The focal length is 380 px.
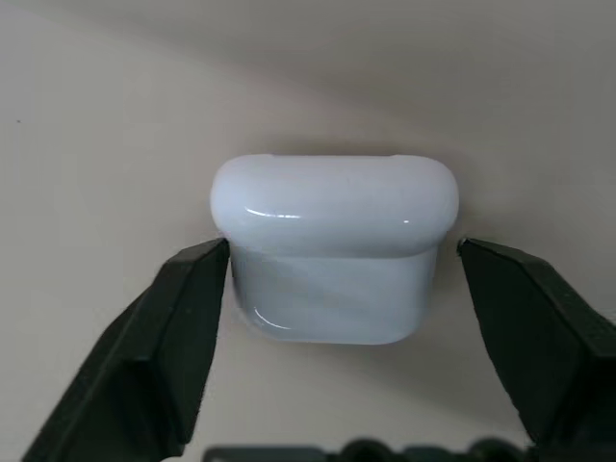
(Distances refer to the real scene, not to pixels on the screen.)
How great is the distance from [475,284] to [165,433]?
0.074 m

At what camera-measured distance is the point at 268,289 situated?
0.304ft

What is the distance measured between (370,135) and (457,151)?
0.022 m

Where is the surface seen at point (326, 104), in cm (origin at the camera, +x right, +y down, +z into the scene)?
(0.5, -3.2, 9.5)

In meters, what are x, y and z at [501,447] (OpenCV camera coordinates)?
(0.032, 0.035, 0.062)

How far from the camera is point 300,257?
0.087 metres

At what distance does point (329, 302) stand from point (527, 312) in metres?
0.042

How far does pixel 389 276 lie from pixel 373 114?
0.040 metres

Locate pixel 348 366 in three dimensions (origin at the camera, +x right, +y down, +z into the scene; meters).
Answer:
(0.011, 0.037, 0.106)

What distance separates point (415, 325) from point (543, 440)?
34 millimetres

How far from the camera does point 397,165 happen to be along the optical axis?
3.27 inches

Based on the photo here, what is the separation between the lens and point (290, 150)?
0.098 metres

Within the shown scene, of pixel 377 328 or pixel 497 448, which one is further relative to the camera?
pixel 377 328

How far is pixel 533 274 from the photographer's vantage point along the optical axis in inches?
2.88

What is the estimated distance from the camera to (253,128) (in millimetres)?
98

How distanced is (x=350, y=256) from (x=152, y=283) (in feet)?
0.137

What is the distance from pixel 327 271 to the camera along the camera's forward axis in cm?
8.9

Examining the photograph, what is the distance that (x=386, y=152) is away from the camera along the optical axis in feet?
0.315

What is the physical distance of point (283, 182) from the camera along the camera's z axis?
3.20 inches

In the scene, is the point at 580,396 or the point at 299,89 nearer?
the point at 580,396
